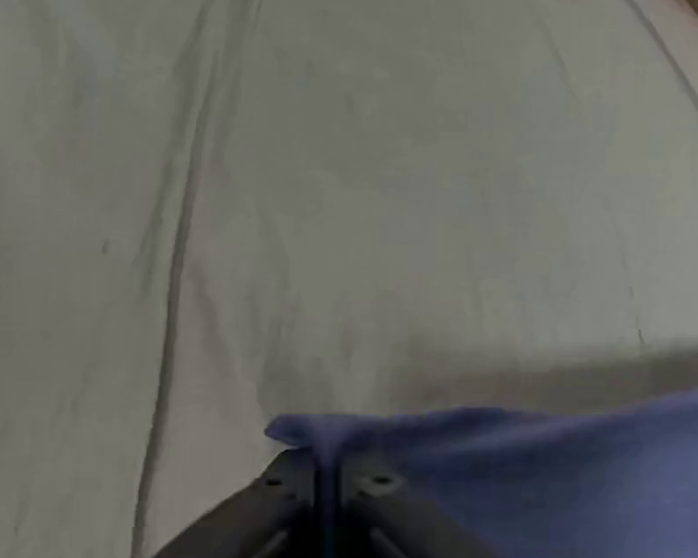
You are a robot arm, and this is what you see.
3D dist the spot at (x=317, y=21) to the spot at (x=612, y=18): 0.441 meters
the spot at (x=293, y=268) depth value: 0.241 meters
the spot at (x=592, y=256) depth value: 0.301 meters
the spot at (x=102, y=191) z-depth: 0.234 meters
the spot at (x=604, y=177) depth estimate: 0.347 meters
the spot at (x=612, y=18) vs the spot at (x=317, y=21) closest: The spot at (x=317, y=21)
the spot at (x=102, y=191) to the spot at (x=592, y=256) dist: 0.292 meters
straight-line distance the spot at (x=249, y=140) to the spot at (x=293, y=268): 0.086 meters
